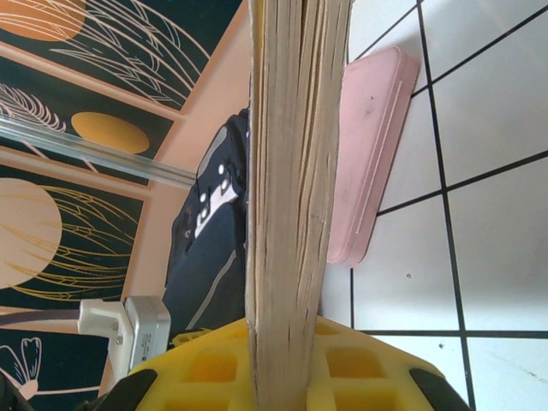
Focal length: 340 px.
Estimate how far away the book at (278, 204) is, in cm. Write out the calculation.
Real size: about 1.4 cm
Edge pixels: (249, 204), (331, 205)
Apparent size = sqrt((331 - 249)^2 + (205 - 204)^2) = 82 px
Distance from the camera = focal length * real size / apparent size = 340 * 1.4 / 82 = 5.8 cm
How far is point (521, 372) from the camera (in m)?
0.181
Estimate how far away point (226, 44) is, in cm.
54.9
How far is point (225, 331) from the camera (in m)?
0.079
